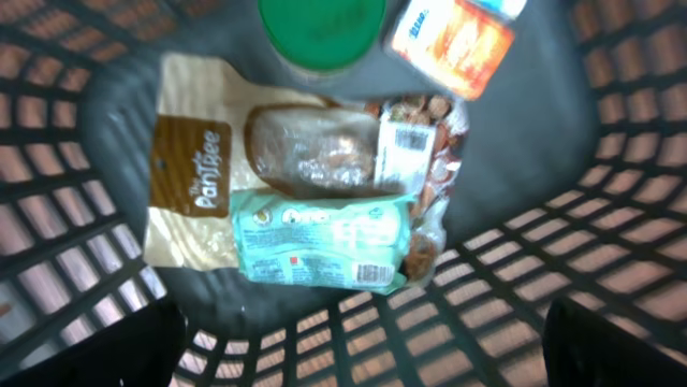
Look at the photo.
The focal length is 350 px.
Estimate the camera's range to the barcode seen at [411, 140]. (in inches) 9.8 in
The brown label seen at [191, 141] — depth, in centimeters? 24.3 cm
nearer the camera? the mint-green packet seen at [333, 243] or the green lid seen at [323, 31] The green lid
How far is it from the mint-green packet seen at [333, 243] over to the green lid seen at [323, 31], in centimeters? 13.4 cm
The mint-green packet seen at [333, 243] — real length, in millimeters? 122 mm
